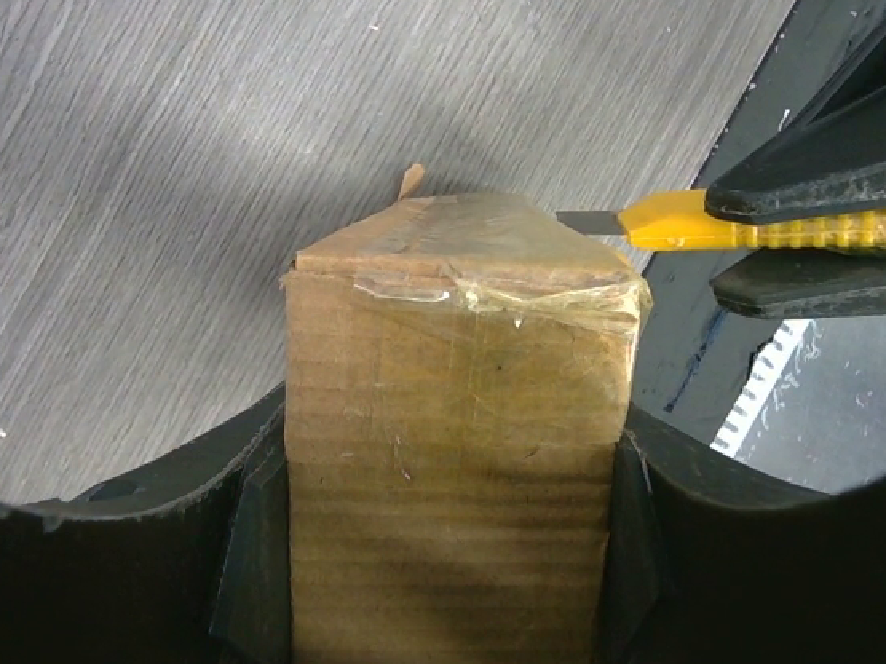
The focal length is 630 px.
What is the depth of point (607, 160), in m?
0.298
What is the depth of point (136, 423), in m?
0.241
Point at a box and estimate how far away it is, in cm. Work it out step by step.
Location: (463, 331)
Endpoints: (286, 434), (618, 434)
Apparent span = 618 - 286 = 332 px
Actual span ≈ 4.9 cm
Depth = focal length · actual span / apparent span = 630 · 4.9 / 332 = 9.3 cm
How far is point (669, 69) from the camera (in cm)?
30.1
